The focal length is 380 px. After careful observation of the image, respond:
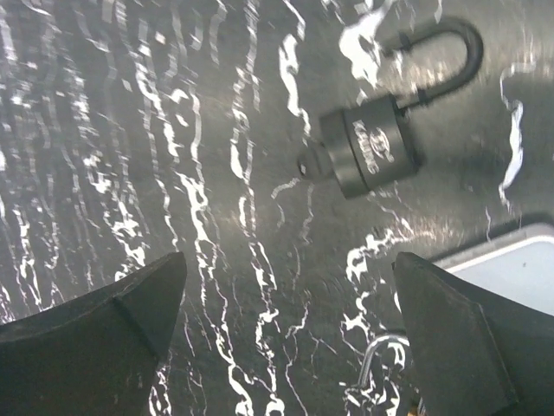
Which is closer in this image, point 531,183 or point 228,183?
point 531,183

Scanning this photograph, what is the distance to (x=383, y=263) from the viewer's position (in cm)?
26.9

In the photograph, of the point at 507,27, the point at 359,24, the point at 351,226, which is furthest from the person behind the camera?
the point at 351,226

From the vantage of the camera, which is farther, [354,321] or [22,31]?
[22,31]

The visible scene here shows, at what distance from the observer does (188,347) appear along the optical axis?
409mm

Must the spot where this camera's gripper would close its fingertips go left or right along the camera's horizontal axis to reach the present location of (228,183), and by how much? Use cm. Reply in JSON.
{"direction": "left", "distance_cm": 4.6}

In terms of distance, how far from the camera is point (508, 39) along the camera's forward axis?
0.20 m

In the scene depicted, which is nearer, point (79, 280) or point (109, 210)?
point (109, 210)

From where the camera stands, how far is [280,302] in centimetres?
32.8

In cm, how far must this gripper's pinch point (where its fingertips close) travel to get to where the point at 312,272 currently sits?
15.9

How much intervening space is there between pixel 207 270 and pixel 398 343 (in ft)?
0.60

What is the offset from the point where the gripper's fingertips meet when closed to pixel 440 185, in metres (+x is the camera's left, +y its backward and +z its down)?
(-0.099, -0.087, -0.035)

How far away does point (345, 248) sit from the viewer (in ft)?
0.92

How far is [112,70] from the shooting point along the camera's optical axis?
35.4cm

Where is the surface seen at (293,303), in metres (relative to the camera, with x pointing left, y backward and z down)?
(-0.014, -0.321, 0.082)

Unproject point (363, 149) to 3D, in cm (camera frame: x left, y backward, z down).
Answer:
(-5.3, -22.7, -3.6)

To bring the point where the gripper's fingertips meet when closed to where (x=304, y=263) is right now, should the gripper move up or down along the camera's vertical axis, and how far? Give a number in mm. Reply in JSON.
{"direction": "down", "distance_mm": 24}

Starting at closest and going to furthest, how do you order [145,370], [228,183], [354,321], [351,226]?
1. [145,370]
2. [351,226]
3. [354,321]
4. [228,183]

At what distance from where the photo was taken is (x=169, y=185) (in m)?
0.36

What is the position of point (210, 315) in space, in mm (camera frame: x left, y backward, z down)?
(66, -377, 107)

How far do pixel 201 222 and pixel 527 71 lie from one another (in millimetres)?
270

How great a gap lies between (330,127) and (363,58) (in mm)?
51

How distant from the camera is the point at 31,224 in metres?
0.50

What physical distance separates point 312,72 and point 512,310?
21.3 cm

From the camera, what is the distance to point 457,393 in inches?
3.58

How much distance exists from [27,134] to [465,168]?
18.56 inches

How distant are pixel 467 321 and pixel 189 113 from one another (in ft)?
0.94
